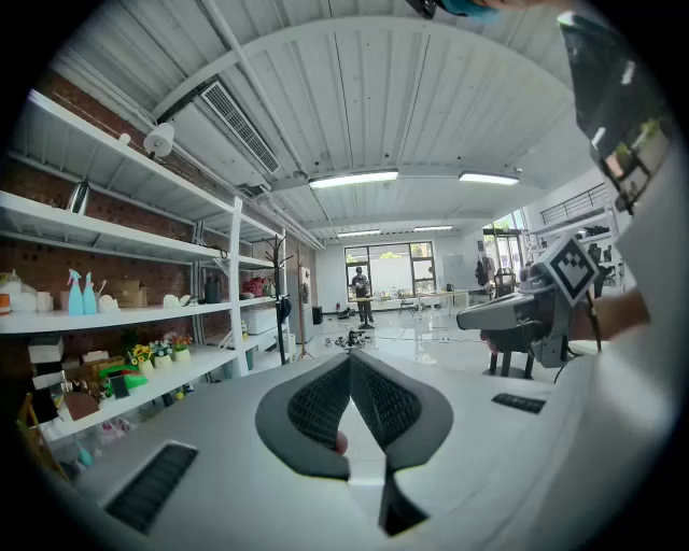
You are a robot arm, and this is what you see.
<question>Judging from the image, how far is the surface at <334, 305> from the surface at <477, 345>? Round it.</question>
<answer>14 feet.</answer>
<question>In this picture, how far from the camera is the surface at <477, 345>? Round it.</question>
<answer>7 feet.</answer>
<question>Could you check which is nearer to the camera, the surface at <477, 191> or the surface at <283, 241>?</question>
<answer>The surface at <283, 241>.</answer>
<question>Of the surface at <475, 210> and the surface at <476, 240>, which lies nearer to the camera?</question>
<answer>The surface at <475, 210>.</answer>
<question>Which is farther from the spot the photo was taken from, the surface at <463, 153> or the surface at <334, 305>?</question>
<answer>The surface at <334, 305>.</answer>
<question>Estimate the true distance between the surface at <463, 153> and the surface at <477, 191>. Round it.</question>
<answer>5 feet.</answer>
